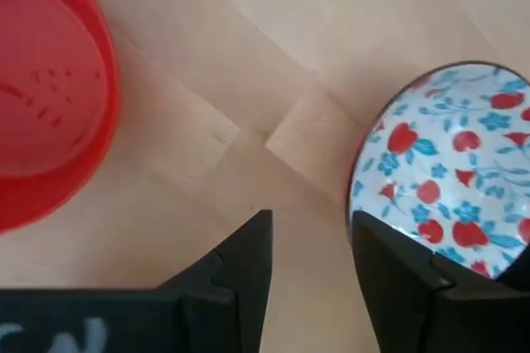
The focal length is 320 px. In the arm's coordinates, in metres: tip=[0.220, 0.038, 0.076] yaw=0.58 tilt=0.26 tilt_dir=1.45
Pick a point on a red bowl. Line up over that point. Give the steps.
Red bowl: at (31, 108)
Going straight down, the gripper lands at: (280, 186)
Error right in the image ≈ -0.121 m
Error up in the image ≈ 0.043 m
Image right, in the arm's axes = (cos(yaw), sin(yaw)) = (cos(0.58), sin(0.58)) = (0.836, 0.548)
Image up, in the arm's axes = (-sin(yaw), cos(yaw)) = (-0.548, 0.836)
Move = error right × image right + error up × image up = -0.121 × (0.836, 0.548) + 0.043 × (-0.548, 0.836) = (-0.125, -0.030) m
Goal = tip + move = (0.220, 0.038) + (-0.125, -0.030) = (0.095, 0.008) m
Length of the move = √((-0.125)² + (-0.030)²) = 0.129 m
Lined up before moving (within 0.02 m)? 0.129 ≥ 0.02, so no
